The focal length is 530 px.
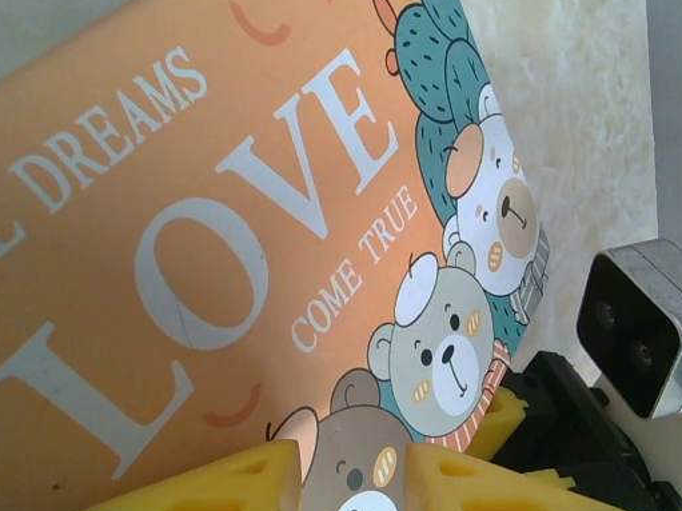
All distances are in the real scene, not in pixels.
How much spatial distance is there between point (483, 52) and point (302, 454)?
24.3cm

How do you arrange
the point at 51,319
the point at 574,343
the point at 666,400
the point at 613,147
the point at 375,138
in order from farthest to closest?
the point at 613,147
the point at 574,343
the point at 666,400
the point at 375,138
the point at 51,319

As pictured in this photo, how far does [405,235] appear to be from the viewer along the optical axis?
4.63 inches

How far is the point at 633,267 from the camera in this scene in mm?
155

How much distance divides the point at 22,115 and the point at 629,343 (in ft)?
0.538

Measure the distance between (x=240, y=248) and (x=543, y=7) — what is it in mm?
311

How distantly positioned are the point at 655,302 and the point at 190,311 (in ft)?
0.419

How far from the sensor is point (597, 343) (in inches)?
6.90

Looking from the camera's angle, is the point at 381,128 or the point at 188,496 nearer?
the point at 188,496

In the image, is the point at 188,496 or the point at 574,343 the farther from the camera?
the point at 574,343

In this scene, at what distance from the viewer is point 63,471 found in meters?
0.068

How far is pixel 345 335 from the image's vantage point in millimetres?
105

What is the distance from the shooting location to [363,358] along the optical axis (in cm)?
11.0

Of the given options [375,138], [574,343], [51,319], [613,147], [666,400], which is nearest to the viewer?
[51,319]

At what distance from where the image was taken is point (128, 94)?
0.245 feet

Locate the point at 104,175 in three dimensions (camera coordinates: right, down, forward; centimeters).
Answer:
(-3.2, -1.1, 7.2)

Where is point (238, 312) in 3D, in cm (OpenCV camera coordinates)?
(-1.7, 1.0, 8.7)

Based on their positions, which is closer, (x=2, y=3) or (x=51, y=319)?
(x=51, y=319)

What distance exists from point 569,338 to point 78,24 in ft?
1.134

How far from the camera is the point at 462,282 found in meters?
0.134

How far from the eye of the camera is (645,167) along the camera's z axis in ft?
1.549

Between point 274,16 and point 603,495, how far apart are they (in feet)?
0.520

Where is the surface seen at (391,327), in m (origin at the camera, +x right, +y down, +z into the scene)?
(0.011, 0.016, 0.116)
